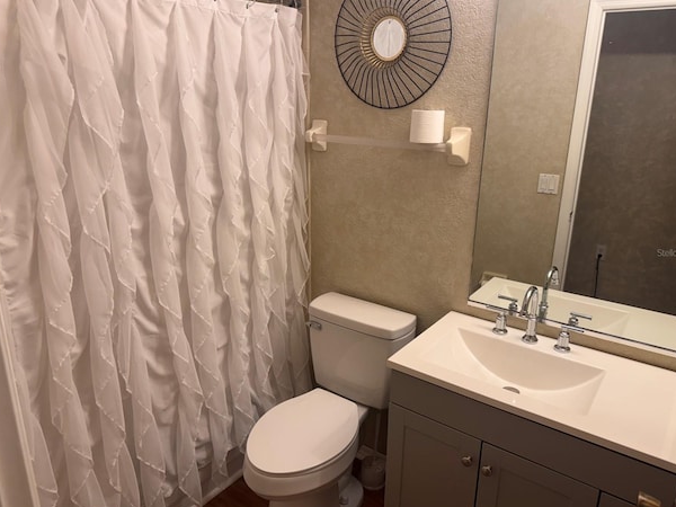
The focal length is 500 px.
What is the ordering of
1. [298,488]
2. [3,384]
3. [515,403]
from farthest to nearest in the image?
1. [298,488]
2. [515,403]
3. [3,384]

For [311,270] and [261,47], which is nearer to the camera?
[261,47]

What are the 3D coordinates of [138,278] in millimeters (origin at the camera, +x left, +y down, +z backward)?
(638, 81, -1584)

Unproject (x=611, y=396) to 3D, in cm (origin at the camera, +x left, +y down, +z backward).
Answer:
(-77, 40, -140)

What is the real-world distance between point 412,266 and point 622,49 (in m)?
0.99

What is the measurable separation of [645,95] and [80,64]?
1.55m

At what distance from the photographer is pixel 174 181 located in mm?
1630

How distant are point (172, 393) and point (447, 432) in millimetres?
967

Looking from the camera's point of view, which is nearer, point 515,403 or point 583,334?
point 515,403

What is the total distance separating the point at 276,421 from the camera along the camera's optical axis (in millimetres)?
1828

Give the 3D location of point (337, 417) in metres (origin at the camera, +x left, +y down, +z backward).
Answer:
(0.00, 0.62, -1.87)

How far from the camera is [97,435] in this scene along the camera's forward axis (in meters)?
1.57

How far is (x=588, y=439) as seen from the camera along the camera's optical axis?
1230 millimetres

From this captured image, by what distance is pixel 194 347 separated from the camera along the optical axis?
5.92 feet

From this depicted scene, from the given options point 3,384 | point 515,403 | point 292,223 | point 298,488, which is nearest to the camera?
point 3,384

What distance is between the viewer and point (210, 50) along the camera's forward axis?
1.64 metres

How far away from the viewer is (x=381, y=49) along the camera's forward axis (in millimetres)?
1814

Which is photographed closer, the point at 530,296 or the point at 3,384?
the point at 3,384

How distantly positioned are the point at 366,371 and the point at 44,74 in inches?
56.3

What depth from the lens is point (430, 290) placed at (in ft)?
6.37

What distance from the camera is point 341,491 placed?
2.13 m

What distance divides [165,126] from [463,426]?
1298 mm

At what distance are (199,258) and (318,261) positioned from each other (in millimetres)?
665
